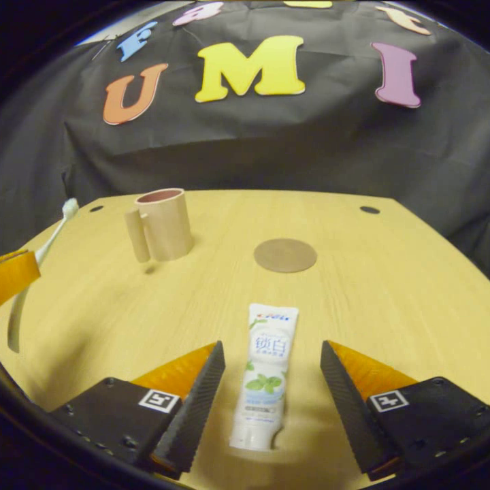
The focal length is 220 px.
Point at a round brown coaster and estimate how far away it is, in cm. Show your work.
Pixel: (285, 255)
Opposite edges: (254, 255), (317, 255)
Apparent size = 317 − 254 = 63 px
True size ≈ 9.1 cm
Depth = focal length × true size ÷ apparent size = 220 × 9.1 ÷ 63 = 31.8 cm
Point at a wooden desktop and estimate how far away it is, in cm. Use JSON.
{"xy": [383, 299], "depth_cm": 22.7}
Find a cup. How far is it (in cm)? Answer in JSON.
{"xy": [162, 224], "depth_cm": 25.3}
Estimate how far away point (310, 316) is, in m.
0.208
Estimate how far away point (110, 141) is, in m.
0.550
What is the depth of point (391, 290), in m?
0.240
